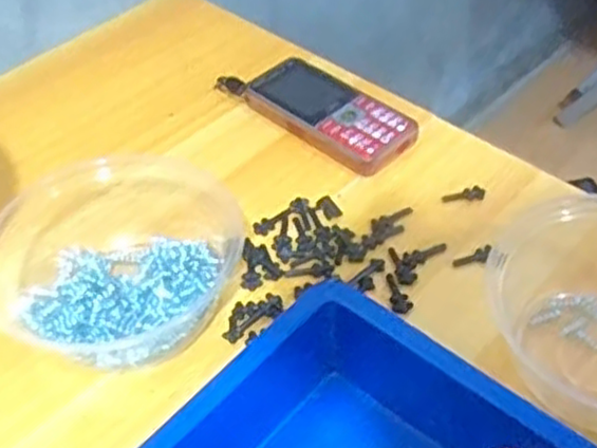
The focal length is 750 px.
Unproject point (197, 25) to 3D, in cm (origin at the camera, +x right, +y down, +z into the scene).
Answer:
(-8.6, -16.8, 64.3)

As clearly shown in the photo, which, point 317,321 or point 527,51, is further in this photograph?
point 527,51

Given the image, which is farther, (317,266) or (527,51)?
(527,51)

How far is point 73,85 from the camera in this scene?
0.595m

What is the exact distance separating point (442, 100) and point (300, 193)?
76.6 centimetres

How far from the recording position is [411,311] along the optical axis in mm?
431

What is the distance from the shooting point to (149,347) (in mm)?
397

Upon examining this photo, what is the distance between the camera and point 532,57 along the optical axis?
1.423 metres

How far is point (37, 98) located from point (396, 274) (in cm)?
31.6

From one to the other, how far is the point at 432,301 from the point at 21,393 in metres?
0.234

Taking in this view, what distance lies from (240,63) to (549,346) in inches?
13.14

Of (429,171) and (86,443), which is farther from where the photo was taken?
(429,171)

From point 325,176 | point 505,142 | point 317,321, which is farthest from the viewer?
point 505,142

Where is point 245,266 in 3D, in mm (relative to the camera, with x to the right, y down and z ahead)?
(-32, 26, 457)

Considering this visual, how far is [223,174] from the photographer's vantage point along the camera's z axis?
21.20 inches

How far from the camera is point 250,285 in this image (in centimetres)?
45.2

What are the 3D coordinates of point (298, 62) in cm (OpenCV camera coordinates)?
(0.0, -12.4, 58.0)

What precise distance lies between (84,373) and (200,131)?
0.714ft

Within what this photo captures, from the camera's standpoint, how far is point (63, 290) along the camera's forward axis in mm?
428

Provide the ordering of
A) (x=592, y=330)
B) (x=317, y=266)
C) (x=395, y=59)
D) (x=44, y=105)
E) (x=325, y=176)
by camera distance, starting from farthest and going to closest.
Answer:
(x=395, y=59)
(x=44, y=105)
(x=325, y=176)
(x=317, y=266)
(x=592, y=330)

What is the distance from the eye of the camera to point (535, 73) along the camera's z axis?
144.5 centimetres

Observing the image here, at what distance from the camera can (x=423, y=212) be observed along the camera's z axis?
48.6cm

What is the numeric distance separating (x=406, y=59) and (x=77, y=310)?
31.27 inches
